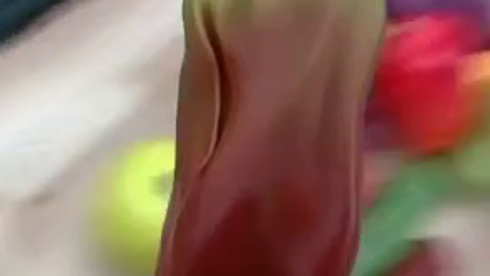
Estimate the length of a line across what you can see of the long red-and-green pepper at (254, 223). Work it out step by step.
True span ≈ 2.9 cm
Edges: (168, 215), (358, 234)
Apparent span = √((358 − 168)² + (234 − 215)²) = 191 px
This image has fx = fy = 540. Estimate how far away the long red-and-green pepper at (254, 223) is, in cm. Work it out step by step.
Depth = focal length × true span ÷ apparent span = 540 × 2.9 ÷ 191 = 8.2 cm
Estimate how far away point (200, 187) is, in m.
0.08
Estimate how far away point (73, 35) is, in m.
0.37
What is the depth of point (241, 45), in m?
0.08
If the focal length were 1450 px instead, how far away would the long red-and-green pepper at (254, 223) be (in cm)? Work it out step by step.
Depth = focal length × true span ÷ apparent span = 1450 × 2.9 ÷ 191 = 22.0 cm
